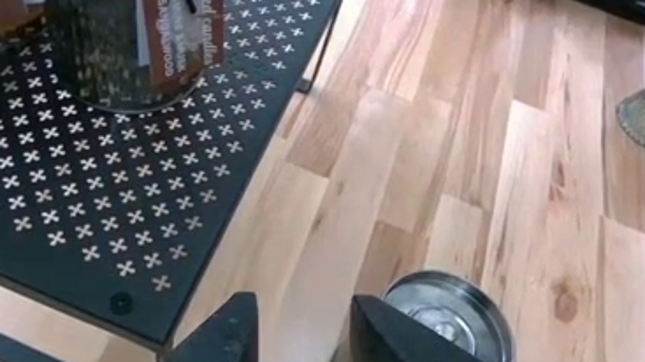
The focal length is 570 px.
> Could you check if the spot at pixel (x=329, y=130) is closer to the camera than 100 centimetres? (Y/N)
Y
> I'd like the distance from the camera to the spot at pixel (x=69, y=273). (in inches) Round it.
9
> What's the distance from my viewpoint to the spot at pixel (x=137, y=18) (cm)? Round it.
23
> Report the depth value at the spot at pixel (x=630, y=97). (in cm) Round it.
61
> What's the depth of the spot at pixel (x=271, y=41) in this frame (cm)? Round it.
33
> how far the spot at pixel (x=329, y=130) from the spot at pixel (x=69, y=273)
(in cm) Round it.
31
